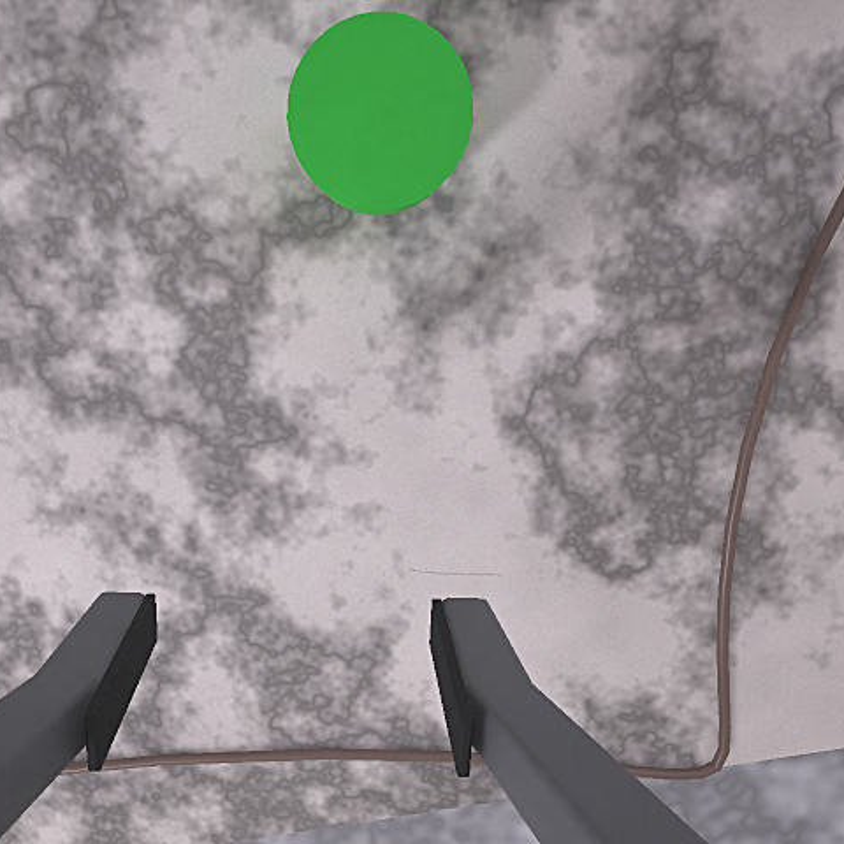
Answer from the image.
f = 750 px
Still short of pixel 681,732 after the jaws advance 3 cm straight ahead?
yes

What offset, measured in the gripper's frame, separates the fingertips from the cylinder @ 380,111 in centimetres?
right: 1.7 cm, up: 9.0 cm, forward: 4.7 cm

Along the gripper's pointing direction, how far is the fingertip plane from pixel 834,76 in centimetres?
approx. 7.0 cm

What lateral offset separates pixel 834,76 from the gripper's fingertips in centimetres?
right: 12.3 cm

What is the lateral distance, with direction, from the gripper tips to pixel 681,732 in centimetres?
right: 10.6 cm

